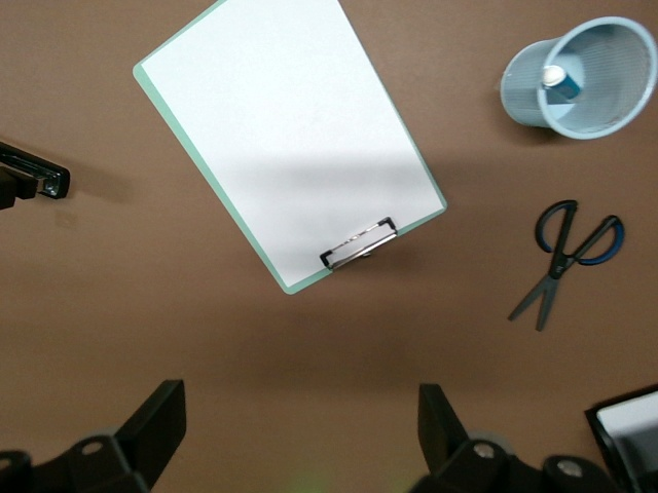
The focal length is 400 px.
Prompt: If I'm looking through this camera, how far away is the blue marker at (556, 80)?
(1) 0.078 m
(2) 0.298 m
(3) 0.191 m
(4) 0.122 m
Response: (2)

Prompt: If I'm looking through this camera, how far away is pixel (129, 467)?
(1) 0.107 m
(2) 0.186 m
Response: (1)

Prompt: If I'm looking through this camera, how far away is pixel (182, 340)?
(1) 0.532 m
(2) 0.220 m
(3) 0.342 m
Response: (1)

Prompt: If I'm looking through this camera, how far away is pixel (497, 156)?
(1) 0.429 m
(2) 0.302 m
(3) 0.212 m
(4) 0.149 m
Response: (1)

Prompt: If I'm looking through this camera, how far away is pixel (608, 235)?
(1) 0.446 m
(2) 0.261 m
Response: (1)

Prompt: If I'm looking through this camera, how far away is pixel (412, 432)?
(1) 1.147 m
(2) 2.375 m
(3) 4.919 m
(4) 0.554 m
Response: (4)

